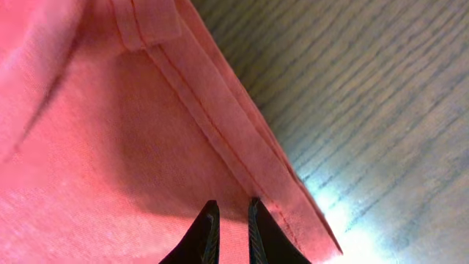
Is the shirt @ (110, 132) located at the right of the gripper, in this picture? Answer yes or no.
no
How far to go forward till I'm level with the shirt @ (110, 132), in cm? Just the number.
1.8
